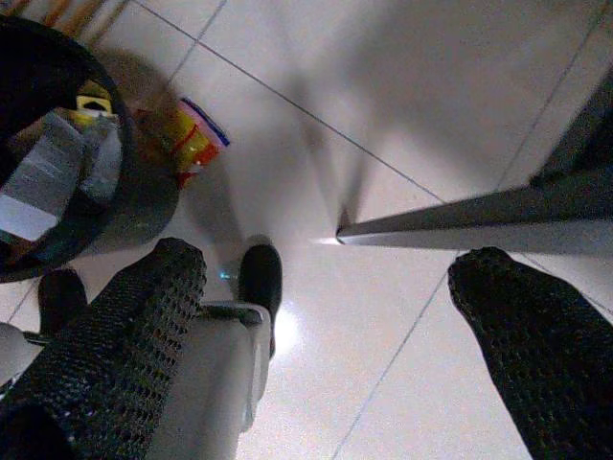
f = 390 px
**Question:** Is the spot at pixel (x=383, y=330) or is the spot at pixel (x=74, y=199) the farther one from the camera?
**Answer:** The spot at pixel (x=383, y=330) is the farther one.

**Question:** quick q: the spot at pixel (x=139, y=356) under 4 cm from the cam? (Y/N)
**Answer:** N

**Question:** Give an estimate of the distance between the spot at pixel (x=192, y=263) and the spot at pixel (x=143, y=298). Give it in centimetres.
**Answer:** Best guess: 2.6 cm.

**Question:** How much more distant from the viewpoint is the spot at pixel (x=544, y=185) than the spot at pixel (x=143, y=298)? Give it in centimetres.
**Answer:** 7.9 cm farther.

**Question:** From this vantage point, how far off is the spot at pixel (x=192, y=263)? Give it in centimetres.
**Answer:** It's roughly 9.7 cm from the lens.

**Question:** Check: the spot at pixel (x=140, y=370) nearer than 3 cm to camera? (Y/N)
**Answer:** N

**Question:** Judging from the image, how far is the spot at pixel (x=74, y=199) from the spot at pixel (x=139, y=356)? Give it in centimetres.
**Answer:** Estimated: 46.0 cm.

